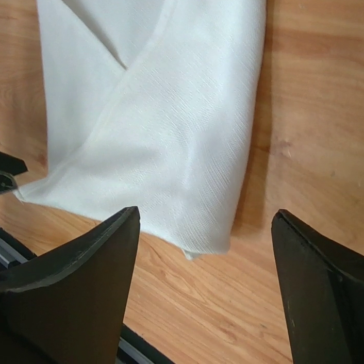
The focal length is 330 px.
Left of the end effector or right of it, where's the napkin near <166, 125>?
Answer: Left.
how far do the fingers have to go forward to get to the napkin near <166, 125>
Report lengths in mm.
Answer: 112 millimetres.
